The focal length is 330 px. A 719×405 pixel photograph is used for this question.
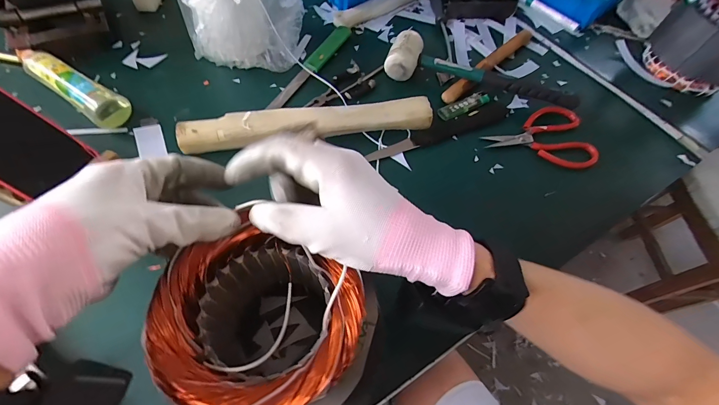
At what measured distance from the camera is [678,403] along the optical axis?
226 millimetres

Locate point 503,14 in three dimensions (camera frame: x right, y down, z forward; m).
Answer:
(0.262, -0.341, 0.603)

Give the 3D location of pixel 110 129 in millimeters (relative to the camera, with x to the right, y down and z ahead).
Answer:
(-332, -97, 442)

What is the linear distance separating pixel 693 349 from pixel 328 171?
0.964 feet

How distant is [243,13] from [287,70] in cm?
9.8

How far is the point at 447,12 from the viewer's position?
2.026ft

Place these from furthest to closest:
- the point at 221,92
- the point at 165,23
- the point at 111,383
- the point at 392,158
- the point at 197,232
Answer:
the point at 165,23, the point at 221,92, the point at 392,158, the point at 197,232, the point at 111,383

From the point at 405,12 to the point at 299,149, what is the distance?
54.3 cm

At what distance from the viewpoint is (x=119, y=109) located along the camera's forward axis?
0.44 metres

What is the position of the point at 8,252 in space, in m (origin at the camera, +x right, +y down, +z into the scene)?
(-0.149, 0.021, 0.141)

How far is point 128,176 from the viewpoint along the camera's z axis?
0.654 feet

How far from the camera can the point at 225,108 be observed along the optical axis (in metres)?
0.49

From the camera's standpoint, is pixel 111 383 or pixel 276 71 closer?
pixel 111 383

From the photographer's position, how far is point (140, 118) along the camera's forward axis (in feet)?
1.51

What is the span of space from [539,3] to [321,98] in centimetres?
46.6

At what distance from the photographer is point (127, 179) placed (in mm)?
198

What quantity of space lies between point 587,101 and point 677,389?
522 millimetres

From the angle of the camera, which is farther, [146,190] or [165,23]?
[165,23]

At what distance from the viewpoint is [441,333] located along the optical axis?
0.916 ft

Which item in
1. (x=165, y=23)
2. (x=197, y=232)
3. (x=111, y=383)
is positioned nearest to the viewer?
(x=111, y=383)

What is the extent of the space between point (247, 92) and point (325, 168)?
0.37 m

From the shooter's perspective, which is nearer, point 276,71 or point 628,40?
point 276,71

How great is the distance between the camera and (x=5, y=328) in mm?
140
